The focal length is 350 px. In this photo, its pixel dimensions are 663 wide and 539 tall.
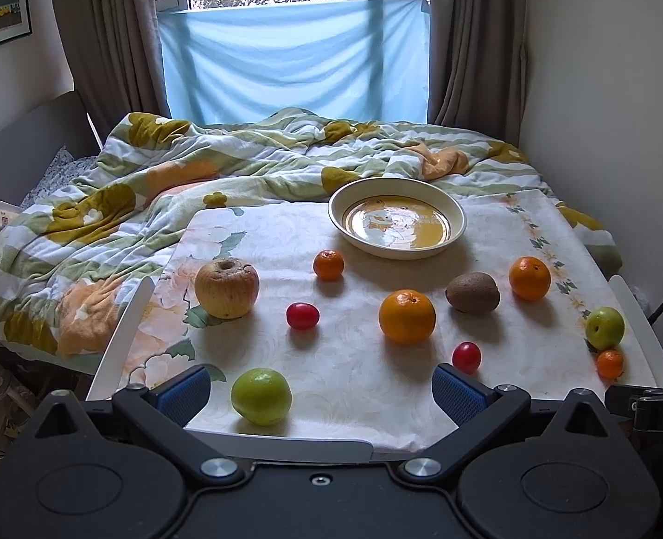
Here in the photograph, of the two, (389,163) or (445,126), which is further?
(445,126)

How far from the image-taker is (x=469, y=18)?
1.087m

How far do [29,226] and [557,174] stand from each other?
1784 millimetres

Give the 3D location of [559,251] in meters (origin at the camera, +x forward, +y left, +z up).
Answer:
(0.454, -0.355, 0.033)

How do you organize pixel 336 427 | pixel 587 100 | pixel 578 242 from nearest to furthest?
1. pixel 336 427
2. pixel 578 242
3. pixel 587 100

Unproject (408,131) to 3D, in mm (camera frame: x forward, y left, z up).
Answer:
(1286, -309, 555)

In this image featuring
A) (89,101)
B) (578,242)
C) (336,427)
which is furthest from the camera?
(89,101)

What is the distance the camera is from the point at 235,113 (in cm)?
155.3

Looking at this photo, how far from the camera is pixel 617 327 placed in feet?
0.959

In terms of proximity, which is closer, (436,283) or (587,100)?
(436,283)

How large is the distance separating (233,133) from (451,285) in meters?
0.925

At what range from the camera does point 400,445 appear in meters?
0.259

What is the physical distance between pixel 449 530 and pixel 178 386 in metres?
0.101

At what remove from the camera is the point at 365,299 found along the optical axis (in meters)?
0.394

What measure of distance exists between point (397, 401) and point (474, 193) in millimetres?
826

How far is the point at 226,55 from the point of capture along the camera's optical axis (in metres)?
1.364

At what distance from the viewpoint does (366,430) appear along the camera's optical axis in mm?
275

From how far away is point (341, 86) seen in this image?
1493 millimetres

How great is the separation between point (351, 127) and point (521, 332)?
1149 millimetres

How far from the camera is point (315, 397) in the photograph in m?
0.302

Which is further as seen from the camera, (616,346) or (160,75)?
(160,75)

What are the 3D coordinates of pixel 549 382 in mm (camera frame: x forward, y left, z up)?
(295, -228, -114)

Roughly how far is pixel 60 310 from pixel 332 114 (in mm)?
1422
